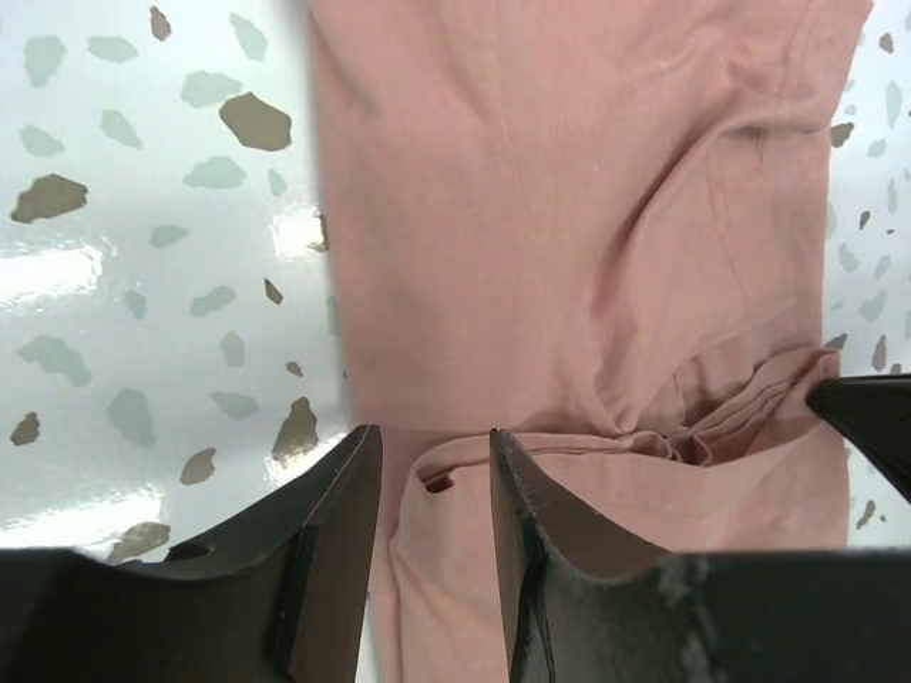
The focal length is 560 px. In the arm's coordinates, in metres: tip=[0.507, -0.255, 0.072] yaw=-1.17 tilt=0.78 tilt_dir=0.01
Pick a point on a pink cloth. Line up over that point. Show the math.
Pink cloth: pixel (574, 195)
Spot straight below the gripper: (391, 400)
Offset right in the image ~ 0.069 m
Offset up in the image ~ 0.072 m
Image right, in the arm's axes = (cos(yaw), sin(yaw)) = (cos(-1.17), sin(-1.17)) = (0.390, -0.921)
Image up, in the arm's axes = (-sin(yaw), cos(yaw)) = (0.921, 0.390)
Move = offset right * image right + offset up * image up = 0.069 * (0.390, -0.921) + 0.072 * (0.921, 0.390) = (0.093, -0.035) m
Goal = tip + move = (0.507, -0.255) + (0.093, -0.035) = (0.600, -0.290) m
Distance to move = sqrt(0.093**2 + (-0.035)**2) = 0.099 m
Lined up to begin with (within 0.02 m)? 0.099 >= 0.02, so no
